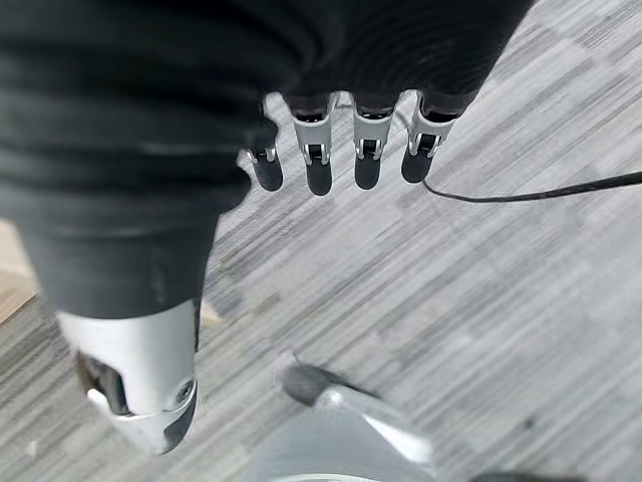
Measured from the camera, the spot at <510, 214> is 23.7 in away.
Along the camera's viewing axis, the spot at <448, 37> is 2.6 in out.
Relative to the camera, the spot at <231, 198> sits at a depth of 2.6 in.
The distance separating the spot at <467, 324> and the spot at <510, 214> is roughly 8.8 in.
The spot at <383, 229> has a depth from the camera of 25.3 in.
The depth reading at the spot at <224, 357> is 25.9 in.
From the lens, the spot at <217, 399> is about 25.3 in away.
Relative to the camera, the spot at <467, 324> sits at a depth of 22.7 in.
